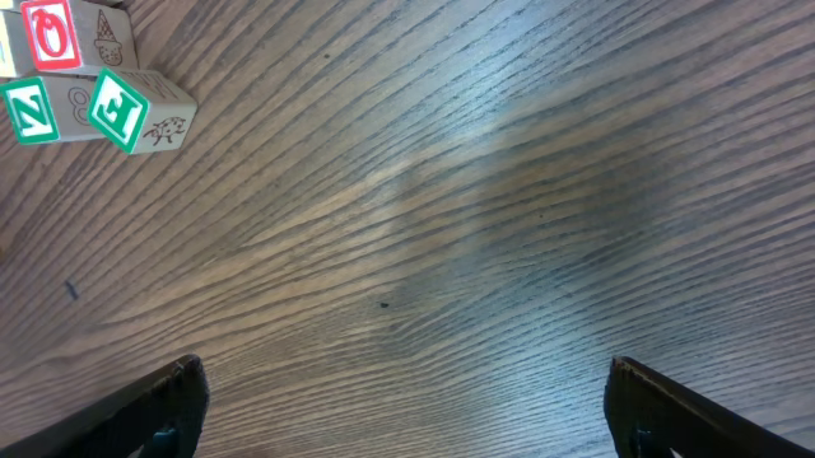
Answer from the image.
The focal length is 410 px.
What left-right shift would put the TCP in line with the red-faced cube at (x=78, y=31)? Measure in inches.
5.8 to the left

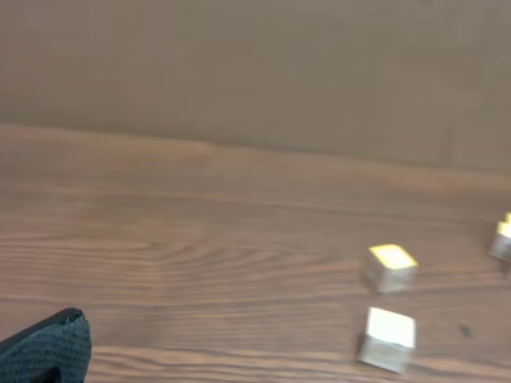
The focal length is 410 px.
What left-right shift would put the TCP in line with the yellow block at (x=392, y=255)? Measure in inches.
3.4 to the right

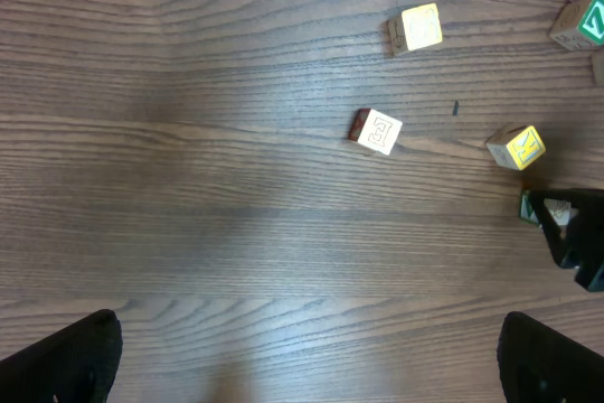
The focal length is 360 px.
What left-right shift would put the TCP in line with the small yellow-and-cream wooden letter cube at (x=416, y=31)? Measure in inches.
3.5 to the right

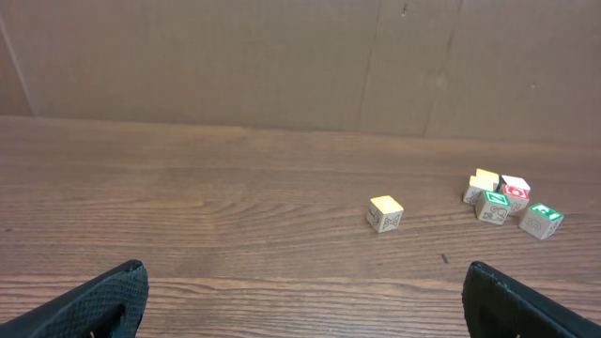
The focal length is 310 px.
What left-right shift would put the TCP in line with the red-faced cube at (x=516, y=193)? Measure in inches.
11.5 to the right

